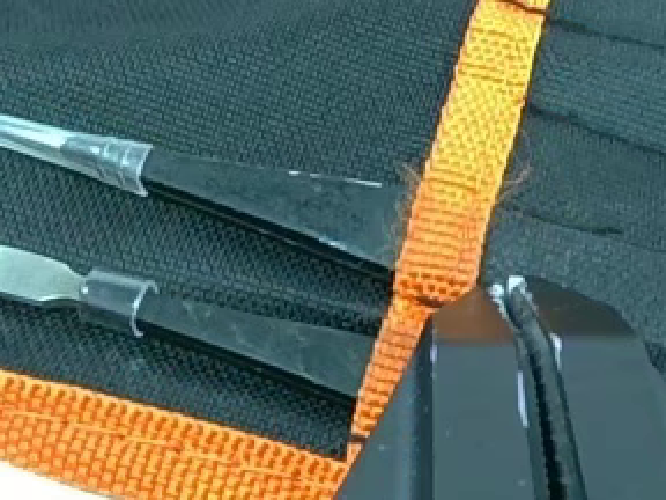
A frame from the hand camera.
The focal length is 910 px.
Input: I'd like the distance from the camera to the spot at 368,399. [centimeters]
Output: 9.7 centimeters
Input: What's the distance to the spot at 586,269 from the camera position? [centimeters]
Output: 10.4 centimeters
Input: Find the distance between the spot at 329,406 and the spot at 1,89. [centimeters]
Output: 6.0 centimeters
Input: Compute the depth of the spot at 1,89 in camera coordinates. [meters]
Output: 0.120 meters
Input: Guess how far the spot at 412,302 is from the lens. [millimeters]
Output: 102 millimeters
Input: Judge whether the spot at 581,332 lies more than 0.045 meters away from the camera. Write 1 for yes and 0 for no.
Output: 1
